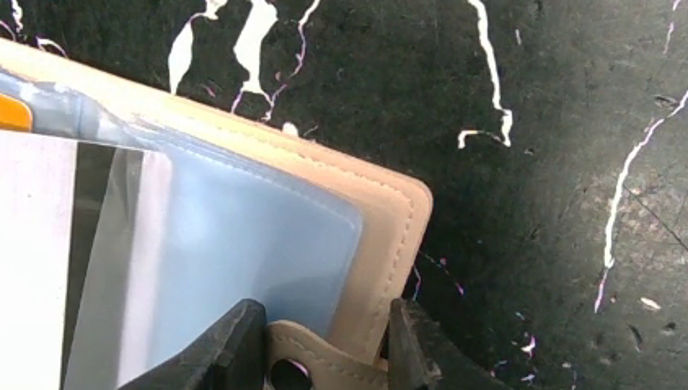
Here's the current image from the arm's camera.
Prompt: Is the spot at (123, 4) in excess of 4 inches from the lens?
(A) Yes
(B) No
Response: A

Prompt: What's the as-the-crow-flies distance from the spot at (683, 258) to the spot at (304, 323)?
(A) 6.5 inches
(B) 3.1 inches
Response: B

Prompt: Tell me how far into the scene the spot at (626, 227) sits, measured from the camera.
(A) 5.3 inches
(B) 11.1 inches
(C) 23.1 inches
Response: A

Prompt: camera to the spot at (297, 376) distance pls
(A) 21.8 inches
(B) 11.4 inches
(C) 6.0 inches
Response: C

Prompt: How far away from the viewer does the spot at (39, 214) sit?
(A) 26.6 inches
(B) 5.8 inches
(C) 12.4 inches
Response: B

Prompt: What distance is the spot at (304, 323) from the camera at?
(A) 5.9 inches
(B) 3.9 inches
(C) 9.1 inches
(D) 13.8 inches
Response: A

